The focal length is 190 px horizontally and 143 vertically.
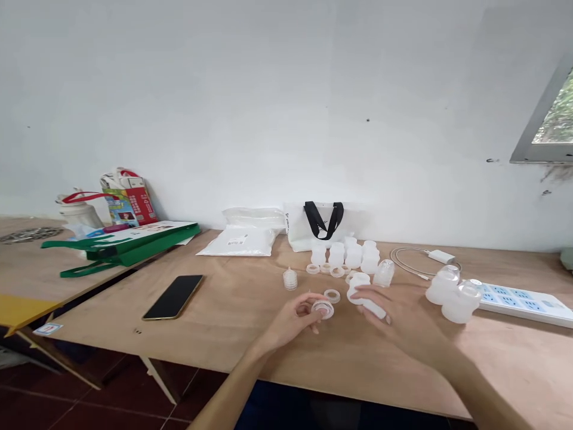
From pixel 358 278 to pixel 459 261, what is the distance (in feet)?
1.595

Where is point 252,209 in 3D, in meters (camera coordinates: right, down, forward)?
(-0.145, -0.032, 0.855)

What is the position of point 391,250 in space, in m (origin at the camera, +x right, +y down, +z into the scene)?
(0.411, 0.185, 0.707)

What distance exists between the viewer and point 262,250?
2.240ft

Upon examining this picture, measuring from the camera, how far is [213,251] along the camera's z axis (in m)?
0.733

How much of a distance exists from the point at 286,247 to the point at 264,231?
128 millimetres

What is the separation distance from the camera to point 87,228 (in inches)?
34.36

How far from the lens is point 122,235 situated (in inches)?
30.08

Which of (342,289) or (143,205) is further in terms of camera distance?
(143,205)

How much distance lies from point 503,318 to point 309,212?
578 millimetres

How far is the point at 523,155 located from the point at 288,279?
0.940 meters

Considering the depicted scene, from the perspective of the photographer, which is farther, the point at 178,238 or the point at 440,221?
the point at 178,238

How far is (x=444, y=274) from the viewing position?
0.422 m

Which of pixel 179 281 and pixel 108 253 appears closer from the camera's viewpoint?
pixel 179 281

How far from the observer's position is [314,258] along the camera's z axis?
2.085 ft

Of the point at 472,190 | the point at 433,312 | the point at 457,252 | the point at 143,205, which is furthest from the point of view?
the point at 143,205

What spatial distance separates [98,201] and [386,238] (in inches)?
50.75

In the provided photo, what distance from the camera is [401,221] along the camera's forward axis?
27.53 inches

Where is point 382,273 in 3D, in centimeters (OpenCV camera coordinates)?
(25.5, 20.6, 48.0)

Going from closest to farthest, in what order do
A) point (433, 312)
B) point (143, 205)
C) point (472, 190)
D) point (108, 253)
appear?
1. point (433, 312)
2. point (472, 190)
3. point (108, 253)
4. point (143, 205)

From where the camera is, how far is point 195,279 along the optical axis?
60.5 centimetres

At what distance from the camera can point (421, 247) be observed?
71.5cm

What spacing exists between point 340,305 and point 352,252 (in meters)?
0.221
